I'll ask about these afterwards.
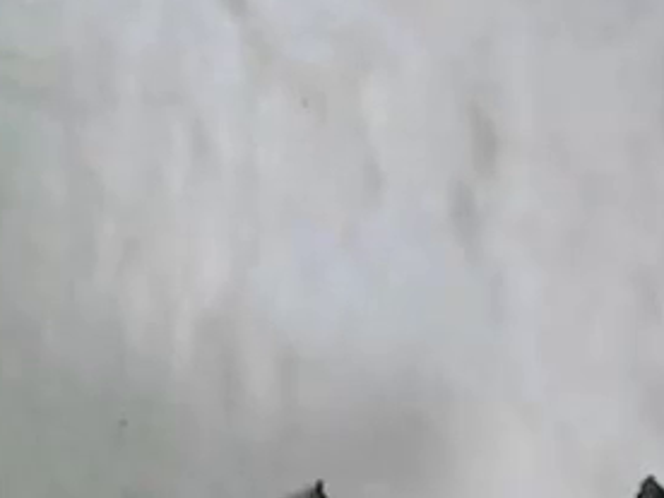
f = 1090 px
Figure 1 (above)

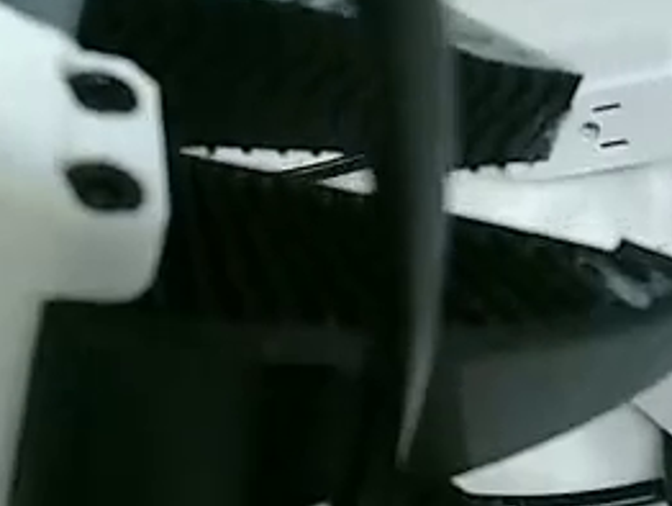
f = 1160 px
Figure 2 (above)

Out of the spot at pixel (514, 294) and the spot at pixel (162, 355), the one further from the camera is the spot at pixel (514, 294).
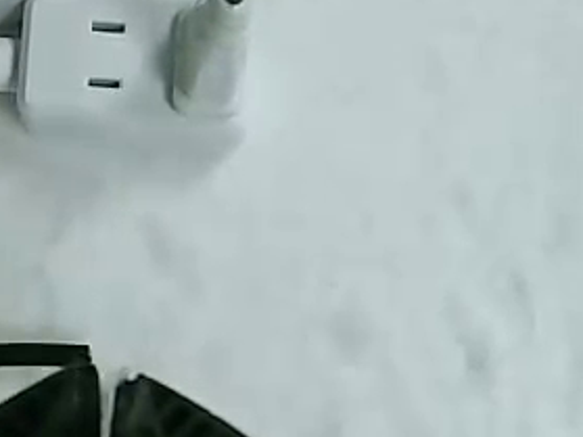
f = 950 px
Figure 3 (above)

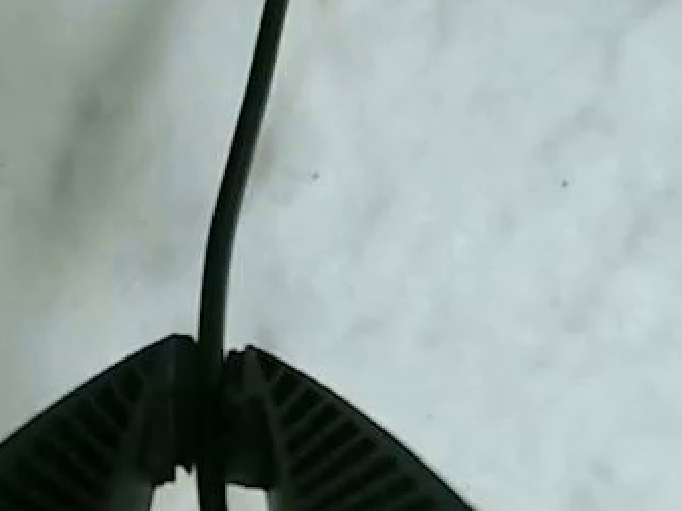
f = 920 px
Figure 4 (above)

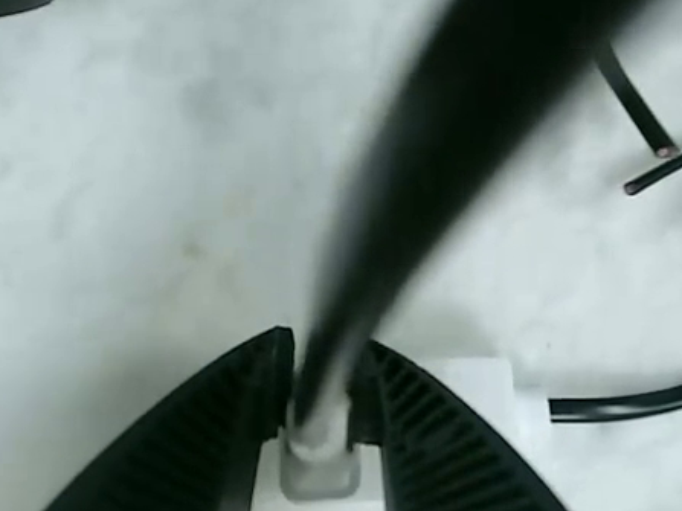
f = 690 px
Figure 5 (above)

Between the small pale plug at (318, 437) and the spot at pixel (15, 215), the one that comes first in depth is the small pale plug at (318, 437).
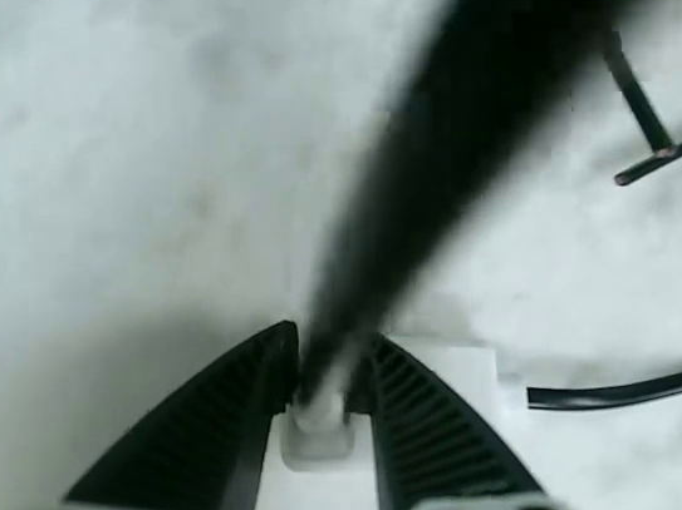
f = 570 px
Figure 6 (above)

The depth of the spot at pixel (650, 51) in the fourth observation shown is 17.3 cm.
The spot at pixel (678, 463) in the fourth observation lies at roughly 17.8 cm from the camera.
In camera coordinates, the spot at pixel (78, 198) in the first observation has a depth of 16.8 cm.
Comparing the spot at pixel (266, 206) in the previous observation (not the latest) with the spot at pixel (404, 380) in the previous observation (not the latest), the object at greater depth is the spot at pixel (266, 206) in the previous observation (not the latest).
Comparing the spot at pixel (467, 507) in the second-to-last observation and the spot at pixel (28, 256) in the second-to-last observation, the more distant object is the spot at pixel (28, 256) in the second-to-last observation.
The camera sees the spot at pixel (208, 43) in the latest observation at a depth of 14.0 cm.
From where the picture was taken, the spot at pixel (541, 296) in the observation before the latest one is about 16.4 cm away.
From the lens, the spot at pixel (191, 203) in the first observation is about 16.4 cm away.
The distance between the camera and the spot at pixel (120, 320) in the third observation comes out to 20.5 cm.
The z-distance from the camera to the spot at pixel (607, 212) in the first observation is 15.2 cm.
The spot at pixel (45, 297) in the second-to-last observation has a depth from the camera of 16.8 cm.
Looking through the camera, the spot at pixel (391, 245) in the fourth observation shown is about 16.9 cm away.
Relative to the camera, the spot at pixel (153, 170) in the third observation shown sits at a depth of 21.1 cm.
